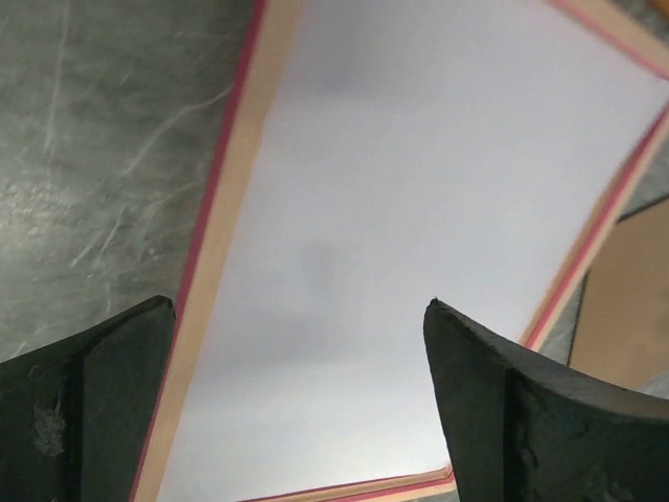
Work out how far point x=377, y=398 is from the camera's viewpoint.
I'd say 38.1 centimeters.

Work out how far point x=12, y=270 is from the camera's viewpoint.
I'd say 20.8 centimeters.

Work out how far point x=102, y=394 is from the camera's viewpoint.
I'd say 9.8 centimeters.

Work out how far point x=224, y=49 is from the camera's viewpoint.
I'd say 20.8 centimeters.

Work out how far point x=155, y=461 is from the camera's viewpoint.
I'd say 28.8 centimeters.

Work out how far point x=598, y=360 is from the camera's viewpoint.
I'd say 53.7 centimeters.

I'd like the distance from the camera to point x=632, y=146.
Estimated at 37.3 centimeters.

